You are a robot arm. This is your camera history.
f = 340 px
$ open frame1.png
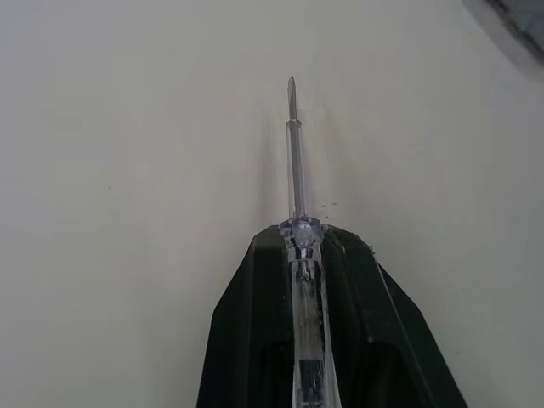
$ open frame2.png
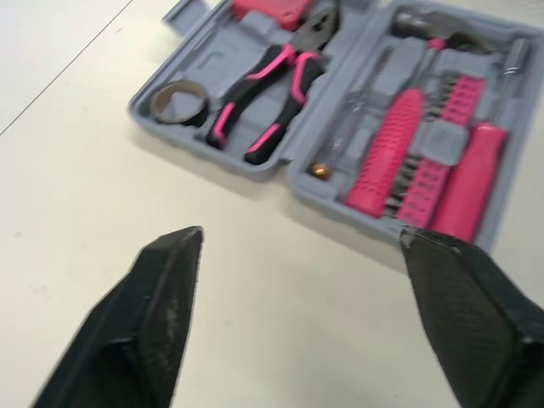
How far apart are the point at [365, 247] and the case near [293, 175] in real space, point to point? 6.0 cm or so.
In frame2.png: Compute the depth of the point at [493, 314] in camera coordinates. Roughly 6.1 cm from the viewpoint.
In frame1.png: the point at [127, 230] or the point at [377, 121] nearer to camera the point at [127, 230]
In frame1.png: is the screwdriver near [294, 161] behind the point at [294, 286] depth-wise Yes.
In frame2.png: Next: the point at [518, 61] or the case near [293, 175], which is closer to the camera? The closer one is the case near [293, 175].
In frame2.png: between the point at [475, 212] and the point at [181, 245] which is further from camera The point at [475, 212] is further away.
